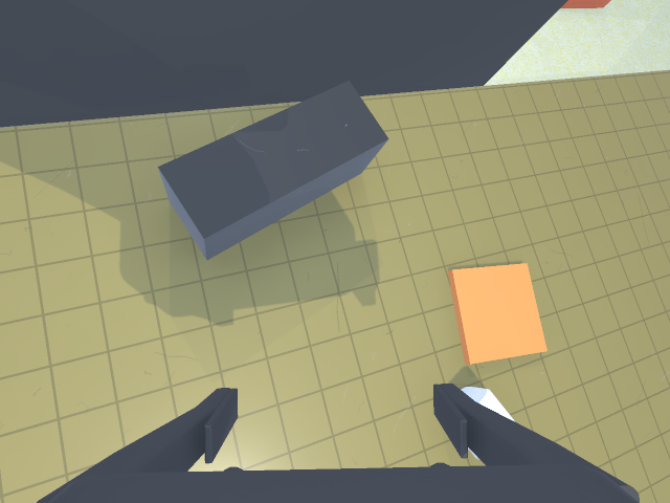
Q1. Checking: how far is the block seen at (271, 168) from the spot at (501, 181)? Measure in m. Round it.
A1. 0.17 meters

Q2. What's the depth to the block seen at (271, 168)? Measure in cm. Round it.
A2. 19 centimeters

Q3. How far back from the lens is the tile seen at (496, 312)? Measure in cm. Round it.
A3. 25 centimeters

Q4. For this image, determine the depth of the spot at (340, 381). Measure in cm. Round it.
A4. 22 centimeters

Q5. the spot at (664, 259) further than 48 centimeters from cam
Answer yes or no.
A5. No

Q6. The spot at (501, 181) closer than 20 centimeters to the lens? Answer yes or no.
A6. No

